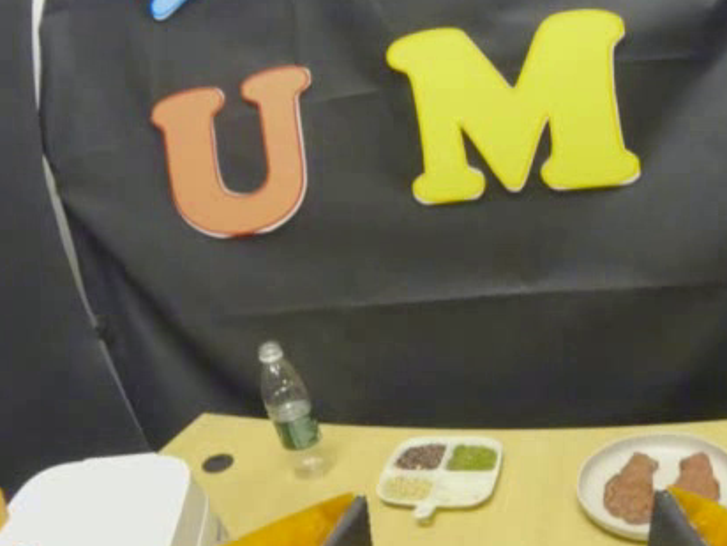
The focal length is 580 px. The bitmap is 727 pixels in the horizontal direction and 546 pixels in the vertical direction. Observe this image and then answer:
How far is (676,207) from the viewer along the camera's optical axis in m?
0.741

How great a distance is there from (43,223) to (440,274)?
30.61 inches

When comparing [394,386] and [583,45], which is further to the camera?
[394,386]

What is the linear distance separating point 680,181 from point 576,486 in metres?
0.521

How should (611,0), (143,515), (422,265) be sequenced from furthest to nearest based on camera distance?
(422,265) > (611,0) > (143,515)

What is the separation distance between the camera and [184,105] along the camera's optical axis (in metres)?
0.967

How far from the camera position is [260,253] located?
3.326 ft

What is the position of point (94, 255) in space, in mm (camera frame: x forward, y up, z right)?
(1112, 44, -583)

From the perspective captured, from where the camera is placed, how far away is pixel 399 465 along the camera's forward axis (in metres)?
0.758

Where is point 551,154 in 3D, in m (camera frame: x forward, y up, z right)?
(0.804, 0.206, 0.278)

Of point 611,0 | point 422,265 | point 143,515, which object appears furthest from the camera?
point 422,265

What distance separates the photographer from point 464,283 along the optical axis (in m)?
0.896

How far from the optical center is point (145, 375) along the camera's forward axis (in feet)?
3.803

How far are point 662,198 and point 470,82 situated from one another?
358 mm

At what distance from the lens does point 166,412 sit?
1.166m

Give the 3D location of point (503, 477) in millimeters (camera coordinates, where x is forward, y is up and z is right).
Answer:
(687, -309, 175)

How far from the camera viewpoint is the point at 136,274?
1062 millimetres

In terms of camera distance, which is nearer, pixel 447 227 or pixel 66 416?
pixel 447 227

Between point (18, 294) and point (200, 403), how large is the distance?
460mm

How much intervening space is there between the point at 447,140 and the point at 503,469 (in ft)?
1.839

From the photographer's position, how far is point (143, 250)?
1.058m

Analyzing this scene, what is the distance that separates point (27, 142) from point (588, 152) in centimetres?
101.2

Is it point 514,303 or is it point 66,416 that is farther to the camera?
point 66,416
